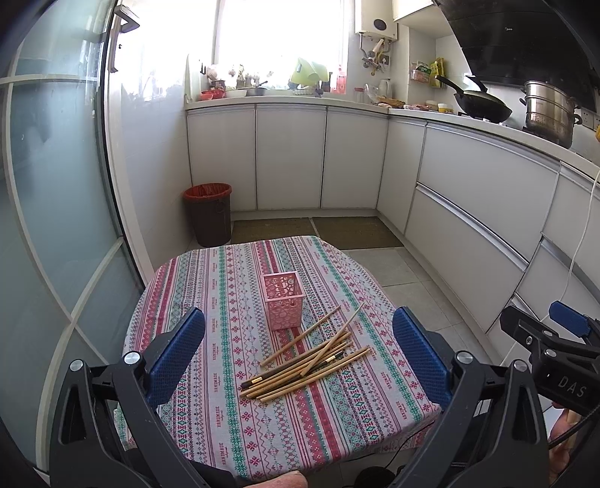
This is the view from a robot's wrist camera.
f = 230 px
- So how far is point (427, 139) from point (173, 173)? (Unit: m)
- 1.242m
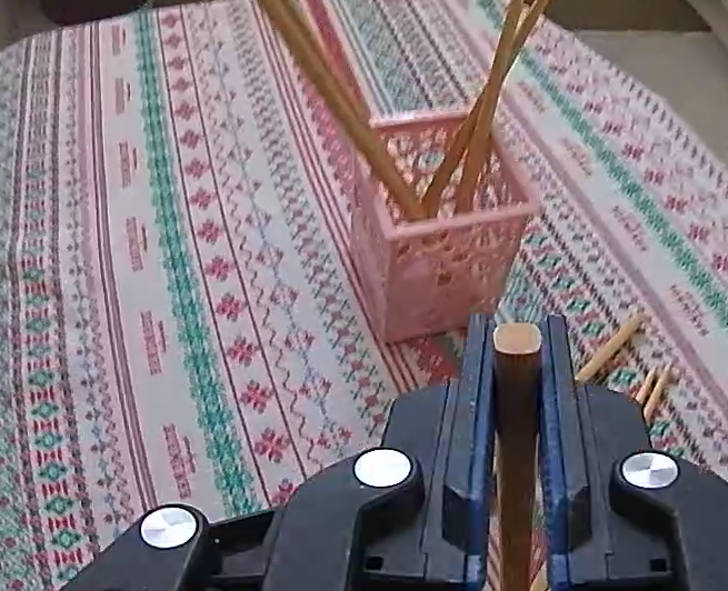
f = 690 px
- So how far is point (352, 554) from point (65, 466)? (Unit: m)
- 0.305m
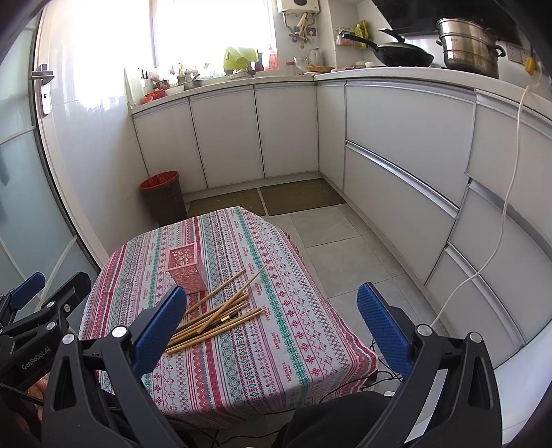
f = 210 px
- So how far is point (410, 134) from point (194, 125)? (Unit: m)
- 1.180m
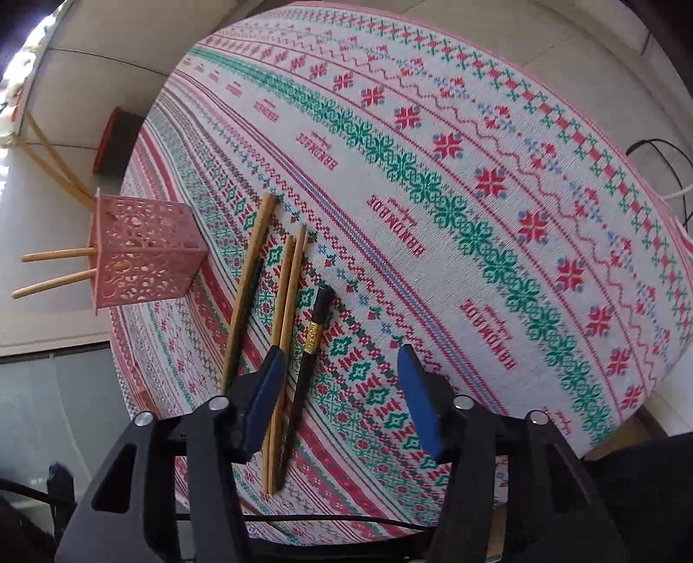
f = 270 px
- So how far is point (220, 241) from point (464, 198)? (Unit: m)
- 0.182m
